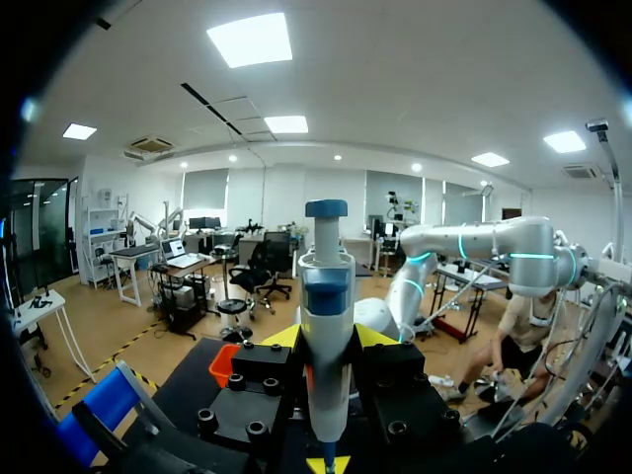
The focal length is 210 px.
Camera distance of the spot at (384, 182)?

5.3 meters.

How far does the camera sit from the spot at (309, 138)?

3.4 meters.

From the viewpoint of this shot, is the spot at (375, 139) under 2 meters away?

No.

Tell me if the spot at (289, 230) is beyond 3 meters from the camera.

Yes.

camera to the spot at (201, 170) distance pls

4.9 meters.

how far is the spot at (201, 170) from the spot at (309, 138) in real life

3.6 meters.

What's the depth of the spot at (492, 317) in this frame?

2.3 meters.

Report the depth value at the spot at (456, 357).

1.6 meters.

